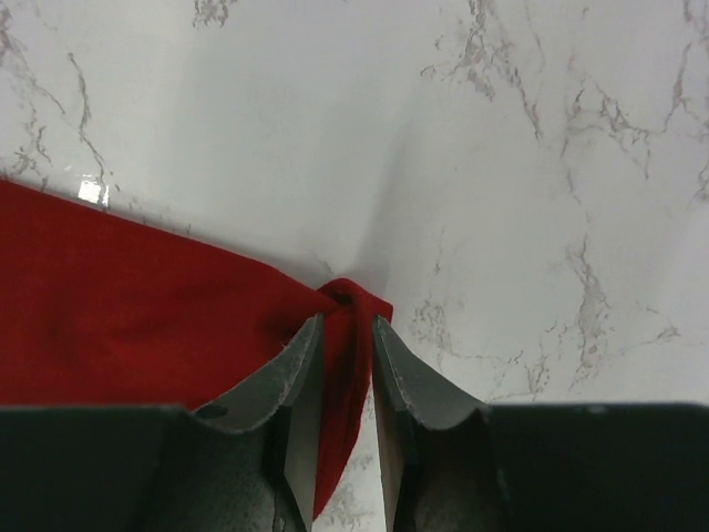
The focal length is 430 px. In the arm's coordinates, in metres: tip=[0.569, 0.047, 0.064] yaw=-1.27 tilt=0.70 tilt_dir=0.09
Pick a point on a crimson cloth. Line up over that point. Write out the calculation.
Crimson cloth: pixel (122, 310)
Going straight down, the gripper lands at: (333, 302)
Offset right in the image: about -0.084 m
Offset up in the image: about -0.001 m
Image right, in the arm's axes = (cos(yaw), sin(yaw)) = (cos(-1.27), sin(-1.27)) = (0.296, -0.955)
Image up, in the arm's axes = (-sin(yaw), cos(yaw)) = (0.955, 0.296)
Move = offset right * image right + offset up * image up = -0.084 * (0.296, -0.955) + (-0.001) * (0.955, 0.296) = (-0.026, 0.080) m
New position = tip + move = (0.569, 0.047) + (-0.026, 0.080) = (0.543, 0.127) m
Distance to move = sqrt((-0.026)^2 + 0.080^2) = 0.084 m
Lined up to begin with (within 0.02 m)? 0.084 >= 0.02, so no
